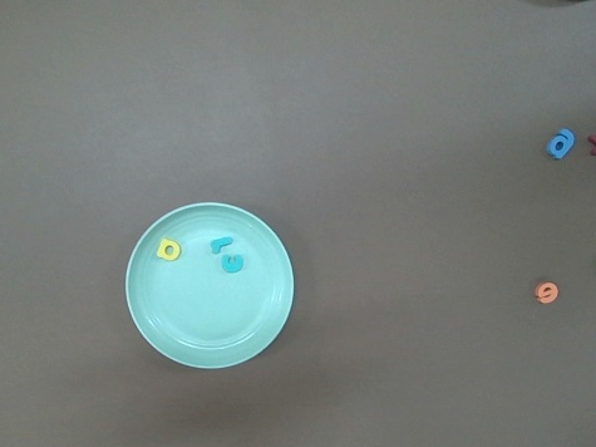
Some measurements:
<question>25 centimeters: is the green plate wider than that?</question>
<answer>no</answer>
